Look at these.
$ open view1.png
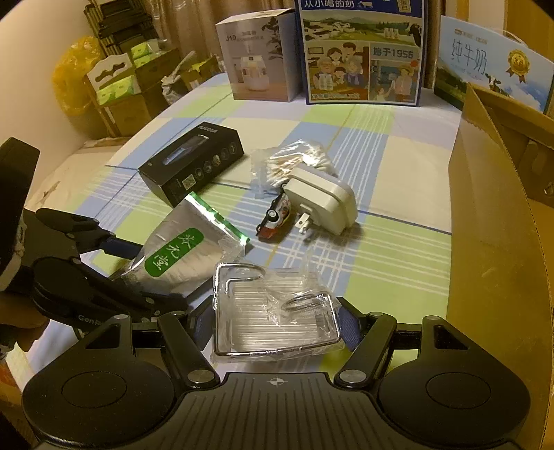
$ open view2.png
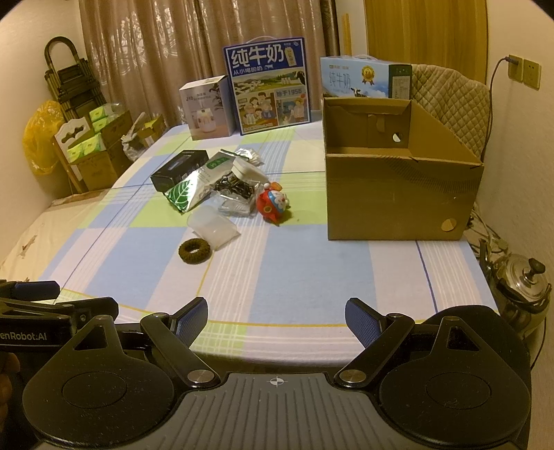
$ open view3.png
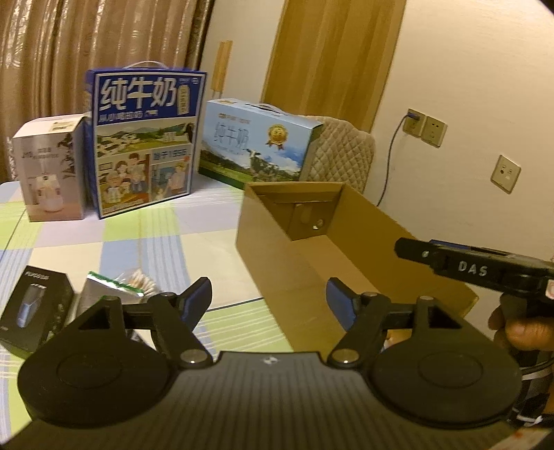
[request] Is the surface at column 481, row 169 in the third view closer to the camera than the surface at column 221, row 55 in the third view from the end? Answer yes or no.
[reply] yes
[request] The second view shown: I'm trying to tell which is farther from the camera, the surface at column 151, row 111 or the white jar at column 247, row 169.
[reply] the surface at column 151, row 111
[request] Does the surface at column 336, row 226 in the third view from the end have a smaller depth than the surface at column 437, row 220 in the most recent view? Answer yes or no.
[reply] yes
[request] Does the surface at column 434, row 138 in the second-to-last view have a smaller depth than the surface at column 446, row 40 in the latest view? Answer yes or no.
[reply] yes
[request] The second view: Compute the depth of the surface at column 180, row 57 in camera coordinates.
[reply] 138.1 centimeters
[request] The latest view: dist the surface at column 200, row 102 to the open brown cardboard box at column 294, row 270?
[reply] 38.1 centimeters
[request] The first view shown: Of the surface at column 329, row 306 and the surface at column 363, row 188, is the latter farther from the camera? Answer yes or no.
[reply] yes
